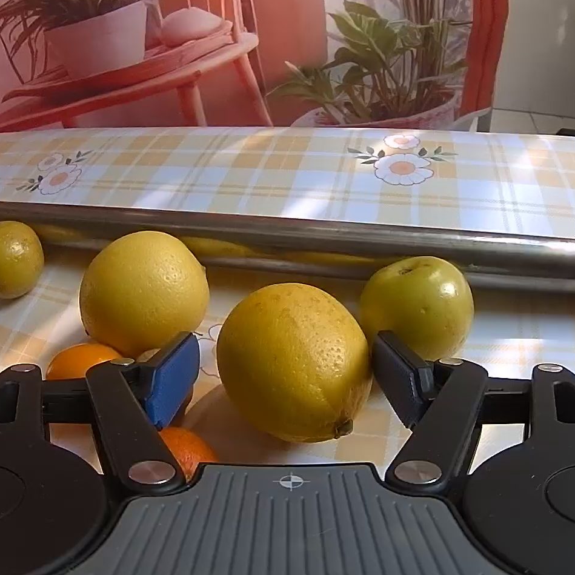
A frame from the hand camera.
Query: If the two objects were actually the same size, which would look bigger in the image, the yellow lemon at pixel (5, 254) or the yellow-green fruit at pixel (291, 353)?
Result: The yellow-green fruit
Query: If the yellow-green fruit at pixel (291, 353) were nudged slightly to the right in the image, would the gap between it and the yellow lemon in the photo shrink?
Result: No
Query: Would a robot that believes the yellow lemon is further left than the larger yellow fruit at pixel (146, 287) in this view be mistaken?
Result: No
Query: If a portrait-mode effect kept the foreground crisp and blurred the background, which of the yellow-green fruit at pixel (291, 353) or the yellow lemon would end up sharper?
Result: The yellow-green fruit
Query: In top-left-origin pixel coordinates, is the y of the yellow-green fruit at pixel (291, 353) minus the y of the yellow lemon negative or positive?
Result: Positive
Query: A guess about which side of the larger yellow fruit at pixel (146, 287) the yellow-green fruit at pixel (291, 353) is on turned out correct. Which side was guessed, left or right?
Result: Right
